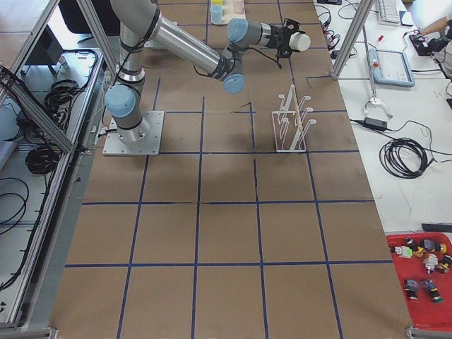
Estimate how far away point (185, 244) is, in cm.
98.1
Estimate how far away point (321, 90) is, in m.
1.361
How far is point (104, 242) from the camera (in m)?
0.984
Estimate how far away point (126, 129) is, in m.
1.137
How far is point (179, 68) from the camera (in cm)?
145.4
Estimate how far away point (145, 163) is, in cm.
115.4
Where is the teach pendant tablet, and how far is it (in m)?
(389, 67), 1.521 m
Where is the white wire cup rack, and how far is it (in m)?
(288, 125), 1.081 m
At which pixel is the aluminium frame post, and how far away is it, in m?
(361, 15), 1.105 m
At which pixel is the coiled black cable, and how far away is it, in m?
(400, 157), 1.215 m
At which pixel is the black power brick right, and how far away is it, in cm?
(368, 121), 133.6 cm
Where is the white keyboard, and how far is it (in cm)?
(390, 14), 176.3 cm
